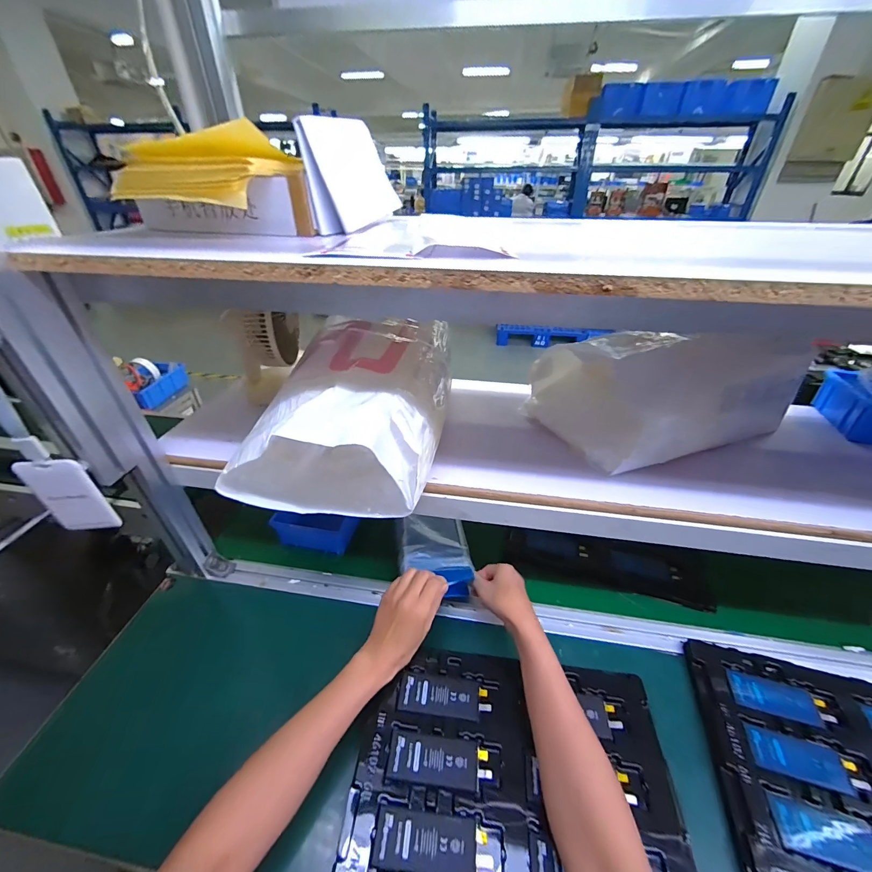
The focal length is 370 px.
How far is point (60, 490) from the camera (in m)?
0.43
